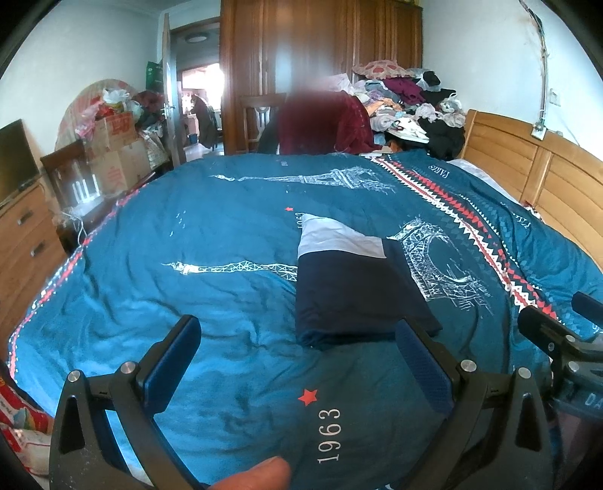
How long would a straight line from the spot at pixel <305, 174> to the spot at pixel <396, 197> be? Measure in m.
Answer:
It comes to 0.43 m.
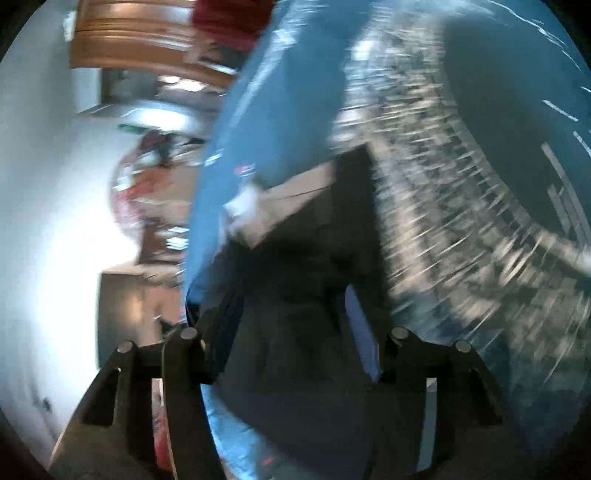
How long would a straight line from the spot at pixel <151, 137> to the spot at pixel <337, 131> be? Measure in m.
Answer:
It comes to 2.47 m.
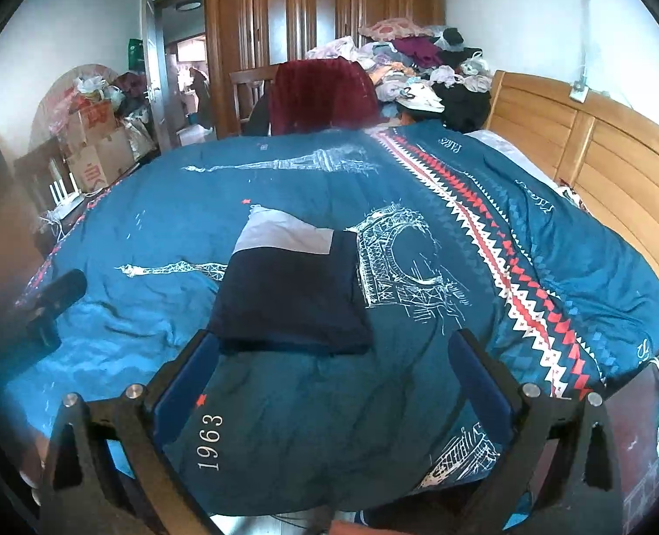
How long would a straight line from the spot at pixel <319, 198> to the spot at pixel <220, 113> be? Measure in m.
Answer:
It comes to 1.75 m.
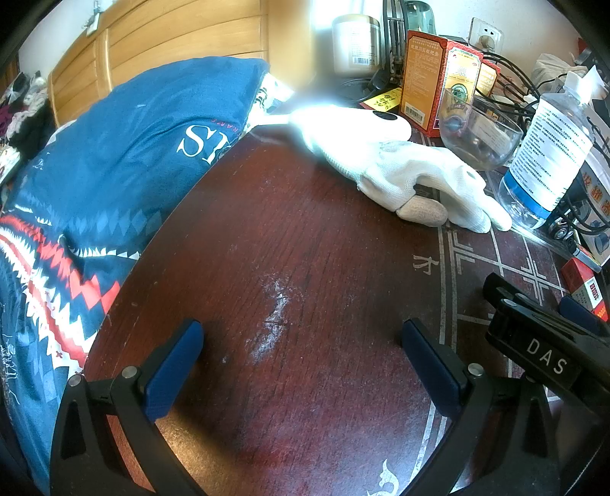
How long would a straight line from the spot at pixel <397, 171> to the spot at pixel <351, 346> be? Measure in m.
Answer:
It comes to 0.13 m.
